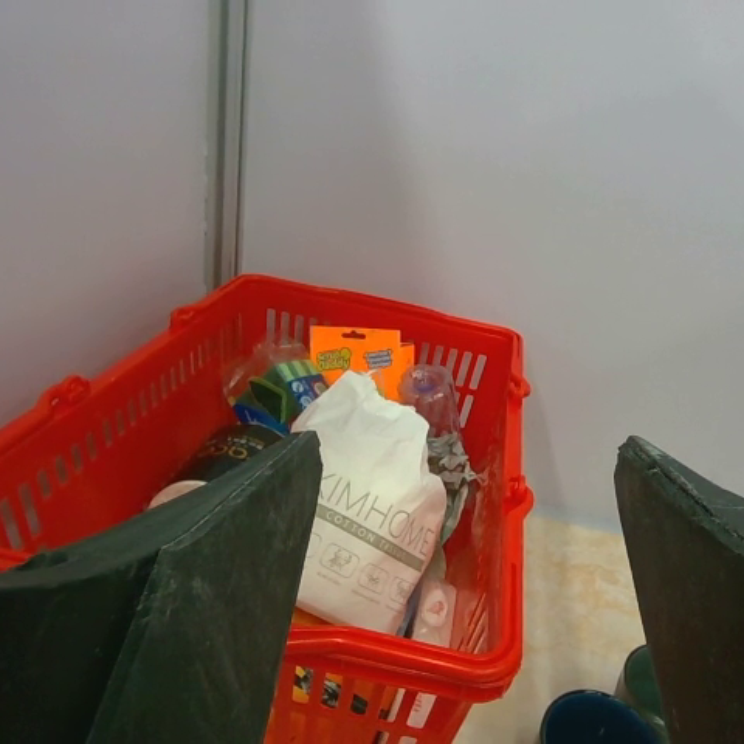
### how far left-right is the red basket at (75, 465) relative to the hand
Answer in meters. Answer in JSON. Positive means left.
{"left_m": 0.264}

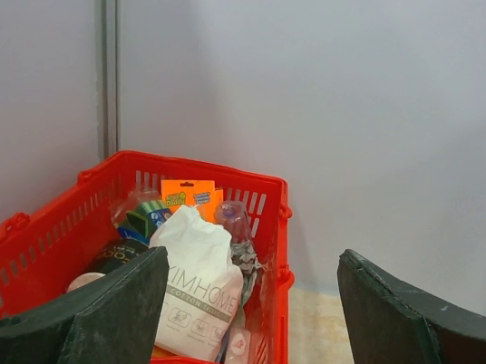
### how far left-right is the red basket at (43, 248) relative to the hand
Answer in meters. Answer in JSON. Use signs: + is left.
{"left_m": 0.259}

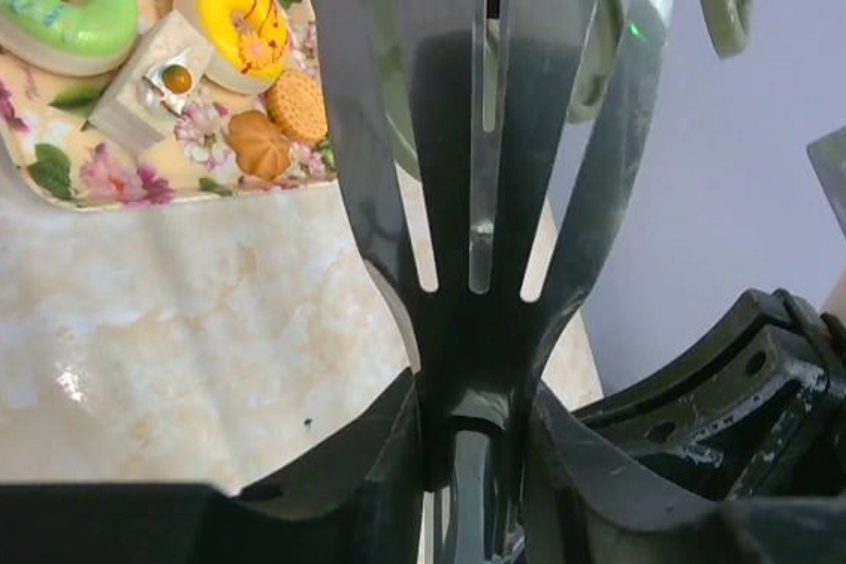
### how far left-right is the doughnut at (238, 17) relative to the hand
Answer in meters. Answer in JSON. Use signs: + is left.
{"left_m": 0.135}

